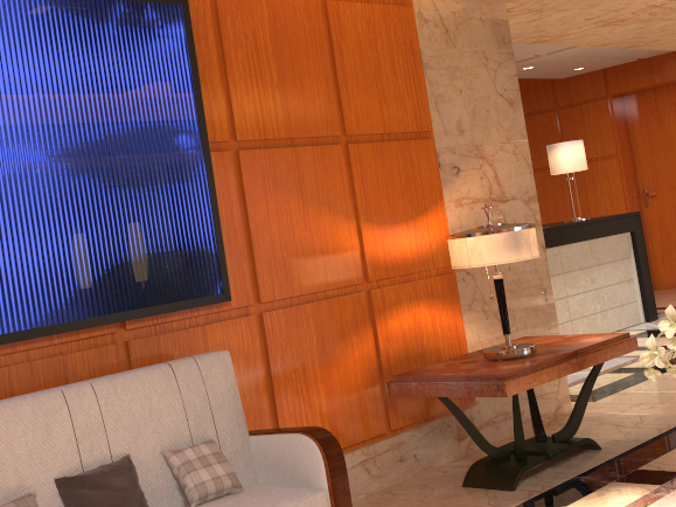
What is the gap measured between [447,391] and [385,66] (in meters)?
1.92

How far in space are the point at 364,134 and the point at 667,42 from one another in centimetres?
552

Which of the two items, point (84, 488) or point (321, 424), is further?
point (321, 424)

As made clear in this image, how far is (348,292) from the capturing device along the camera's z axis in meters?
5.52

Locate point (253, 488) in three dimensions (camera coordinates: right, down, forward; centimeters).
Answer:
(-34, 95, 425)

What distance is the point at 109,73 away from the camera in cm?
444

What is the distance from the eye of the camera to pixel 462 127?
6.45m

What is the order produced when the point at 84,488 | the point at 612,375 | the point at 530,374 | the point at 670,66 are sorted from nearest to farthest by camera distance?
the point at 84,488 < the point at 530,374 < the point at 612,375 < the point at 670,66

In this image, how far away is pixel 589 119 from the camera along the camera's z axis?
14.3m

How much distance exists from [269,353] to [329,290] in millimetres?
559

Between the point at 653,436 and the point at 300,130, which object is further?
the point at 653,436

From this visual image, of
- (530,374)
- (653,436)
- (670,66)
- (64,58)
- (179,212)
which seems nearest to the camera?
(64,58)

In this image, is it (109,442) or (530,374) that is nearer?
(109,442)

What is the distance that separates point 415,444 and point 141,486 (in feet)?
7.04

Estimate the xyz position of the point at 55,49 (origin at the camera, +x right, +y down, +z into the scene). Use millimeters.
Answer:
(-1191, -858, 4250)

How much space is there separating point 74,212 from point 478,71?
10.7 feet

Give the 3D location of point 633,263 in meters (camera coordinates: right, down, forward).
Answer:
(3.05, 0.09, 11.02)

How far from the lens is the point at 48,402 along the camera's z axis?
3866mm

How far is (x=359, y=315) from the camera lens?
5.53 meters

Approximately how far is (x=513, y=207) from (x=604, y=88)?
8.00 meters

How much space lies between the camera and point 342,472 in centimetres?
426

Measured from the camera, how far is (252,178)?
5.07 m

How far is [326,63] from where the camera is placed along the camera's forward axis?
218 inches
